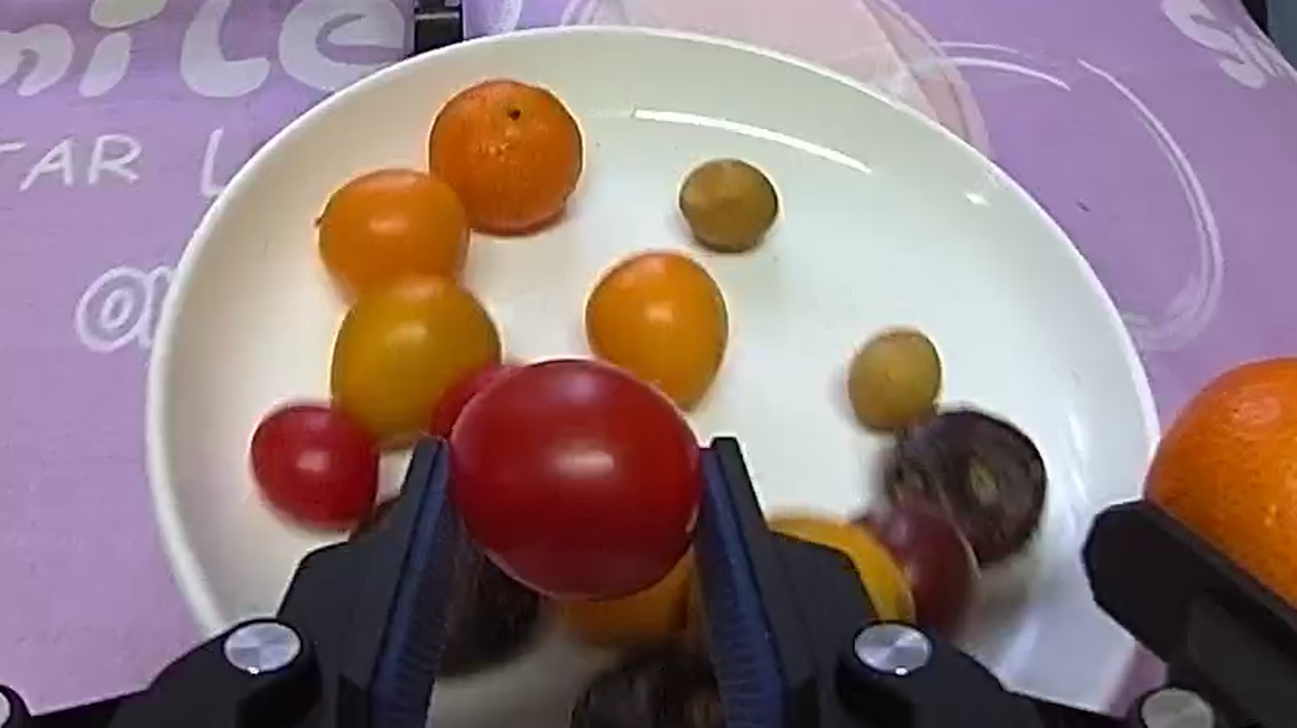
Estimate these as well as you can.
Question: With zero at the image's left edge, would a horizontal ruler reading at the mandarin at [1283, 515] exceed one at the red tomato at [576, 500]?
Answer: yes

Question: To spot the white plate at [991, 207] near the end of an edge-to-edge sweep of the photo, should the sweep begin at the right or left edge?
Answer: left

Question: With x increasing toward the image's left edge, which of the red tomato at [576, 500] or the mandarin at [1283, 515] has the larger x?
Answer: the red tomato

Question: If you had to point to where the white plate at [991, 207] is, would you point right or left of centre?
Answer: right

